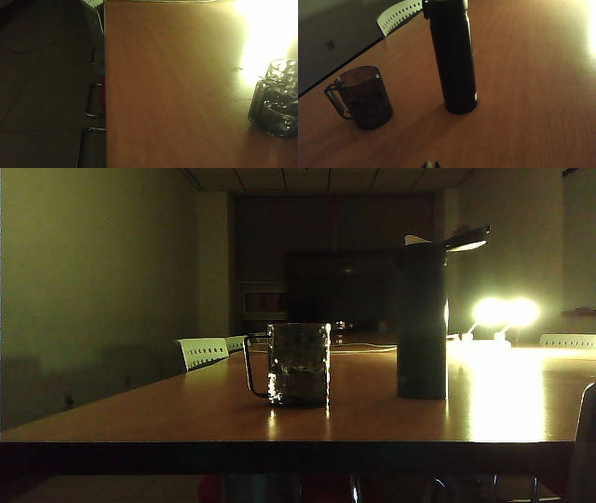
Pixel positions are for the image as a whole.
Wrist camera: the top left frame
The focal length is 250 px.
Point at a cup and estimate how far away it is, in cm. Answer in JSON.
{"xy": [284, 99], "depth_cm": 35.0}
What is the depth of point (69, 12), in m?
4.356
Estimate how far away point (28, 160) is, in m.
1.416
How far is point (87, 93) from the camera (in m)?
2.094
